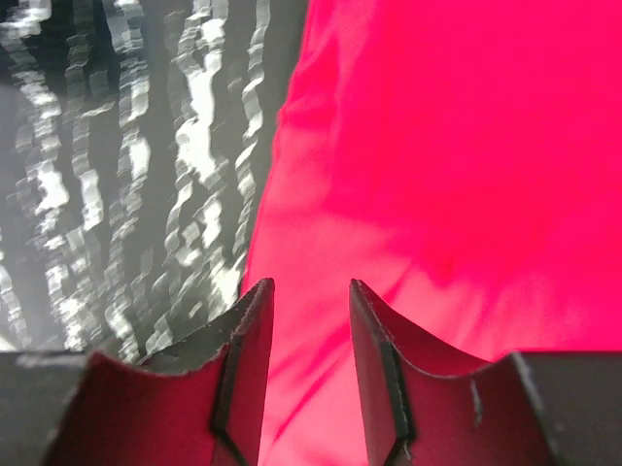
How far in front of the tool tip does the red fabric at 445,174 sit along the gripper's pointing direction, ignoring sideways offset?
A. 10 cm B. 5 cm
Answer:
B. 5 cm
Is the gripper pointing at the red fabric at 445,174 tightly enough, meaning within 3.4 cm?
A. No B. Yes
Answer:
A. No
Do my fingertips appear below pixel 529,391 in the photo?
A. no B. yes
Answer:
A. no
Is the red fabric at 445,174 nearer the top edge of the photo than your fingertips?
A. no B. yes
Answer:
B. yes
